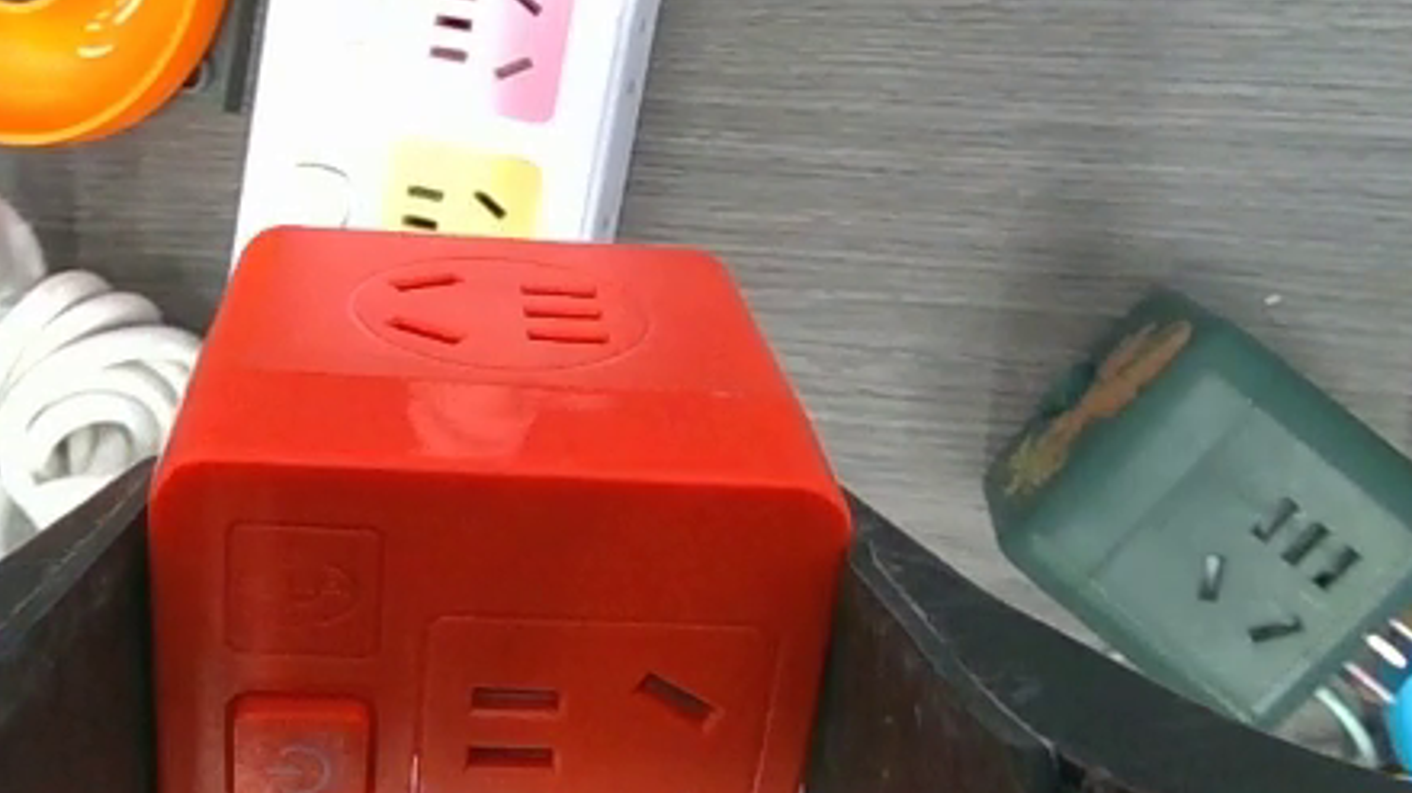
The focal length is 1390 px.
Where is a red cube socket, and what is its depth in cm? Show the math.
Position in the image: (502, 508)
Opposite edges: (156, 604), (826, 622)
Apparent size = sqrt((826 - 156)^2 + (622 - 604)^2) = 670 px
Physical size: about 5.7 cm
Depth = focal length * physical size / apparent size = 1390 * 5.7 / 670 = 11.8 cm
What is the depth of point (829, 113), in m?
0.30
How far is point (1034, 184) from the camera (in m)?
0.29
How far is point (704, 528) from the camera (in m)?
0.12
